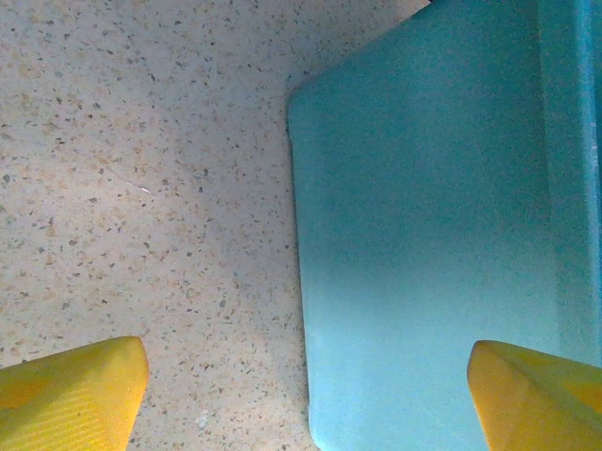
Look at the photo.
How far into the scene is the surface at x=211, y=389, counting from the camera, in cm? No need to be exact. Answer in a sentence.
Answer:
From where the picture was taken, the surface at x=211, y=389 is about 23cm away.
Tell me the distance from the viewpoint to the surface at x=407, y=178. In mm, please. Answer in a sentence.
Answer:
The surface at x=407, y=178 has a depth from the camera of 184mm.
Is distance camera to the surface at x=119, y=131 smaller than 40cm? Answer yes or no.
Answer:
yes
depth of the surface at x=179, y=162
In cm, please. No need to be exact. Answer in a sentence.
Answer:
The surface at x=179, y=162 sits 22cm from the camera.
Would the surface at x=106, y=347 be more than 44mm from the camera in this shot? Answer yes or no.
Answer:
yes
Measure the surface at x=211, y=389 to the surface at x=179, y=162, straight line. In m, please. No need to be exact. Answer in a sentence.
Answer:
A straight line from the surface at x=211, y=389 to the surface at x=179, y=162 would be 0.14m long.
